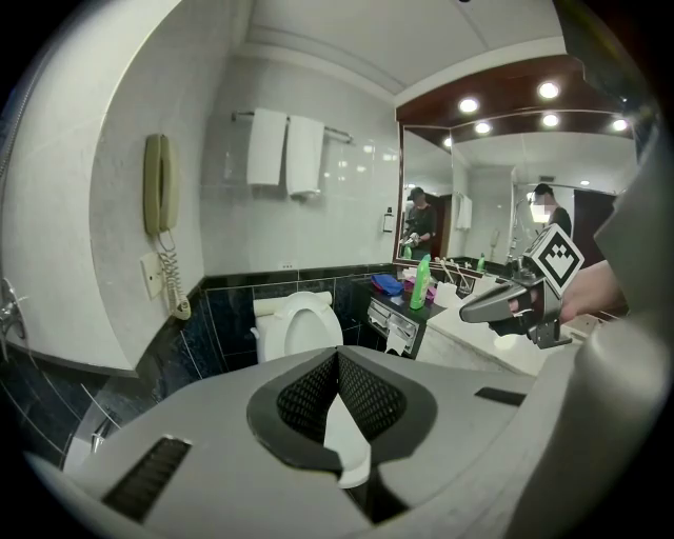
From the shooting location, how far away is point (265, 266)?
747 millimetres

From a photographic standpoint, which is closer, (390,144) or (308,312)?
(308,312)

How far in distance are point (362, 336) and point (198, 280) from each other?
3.740 feet

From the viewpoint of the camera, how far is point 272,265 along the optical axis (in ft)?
2.498

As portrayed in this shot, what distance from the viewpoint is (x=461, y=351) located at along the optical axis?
421 mm

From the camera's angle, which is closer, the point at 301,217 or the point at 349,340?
the point at 301,217

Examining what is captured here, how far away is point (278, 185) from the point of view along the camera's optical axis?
2.275 ft

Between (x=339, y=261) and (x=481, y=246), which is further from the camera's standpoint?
(x=481, y=246)

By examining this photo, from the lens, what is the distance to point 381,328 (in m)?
0.791

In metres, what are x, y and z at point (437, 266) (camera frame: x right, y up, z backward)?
(0.726, -0.029, -1.002)

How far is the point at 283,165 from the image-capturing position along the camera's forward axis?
2.200 ft

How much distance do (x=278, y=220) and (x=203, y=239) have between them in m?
0.360

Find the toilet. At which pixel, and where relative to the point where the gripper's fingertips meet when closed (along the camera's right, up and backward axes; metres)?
(297, 326), offset (-0.171, -0.228, -0.544)

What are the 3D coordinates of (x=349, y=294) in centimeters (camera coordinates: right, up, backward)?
(9.4, -20.8, -102.4)

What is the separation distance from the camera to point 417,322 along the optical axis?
59.9 centimetres

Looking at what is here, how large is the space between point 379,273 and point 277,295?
709 mm

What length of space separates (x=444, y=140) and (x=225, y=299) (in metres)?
1.800

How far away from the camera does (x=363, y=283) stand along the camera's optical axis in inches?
37.94
